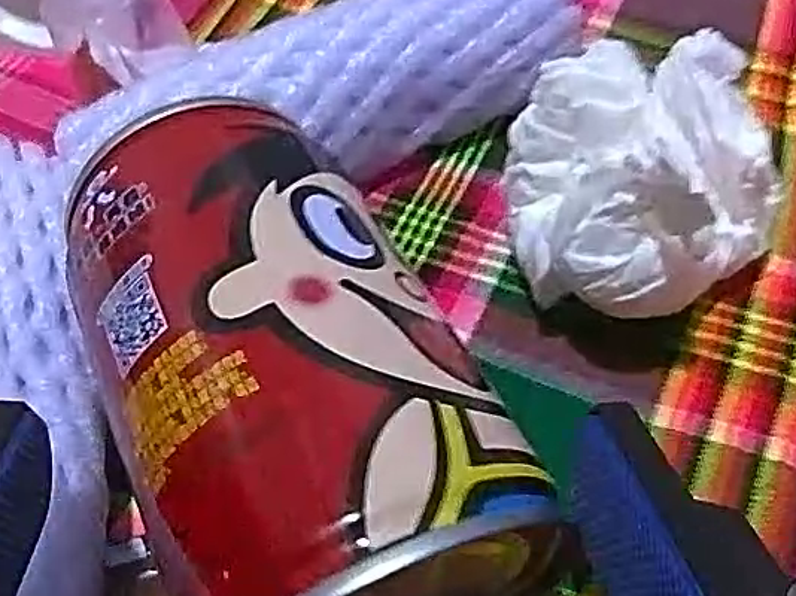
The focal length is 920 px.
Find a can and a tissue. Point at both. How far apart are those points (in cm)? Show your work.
Can: pixel (352, 516), depth ≈ 9.5 cm
Tissue: pixel (641, 186), depth ≈ 13.1 cm
Gap across the image ≈ 5.8 cm
Depth gap = 13.1 - 9.5 = 3.6 cm
Distance = √(gap across the image² + depth gap²) = √(5.8² + 3.6²) = 6.8 cm
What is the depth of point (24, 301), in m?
0.150
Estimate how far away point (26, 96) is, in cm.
23.8
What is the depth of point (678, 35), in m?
0.203
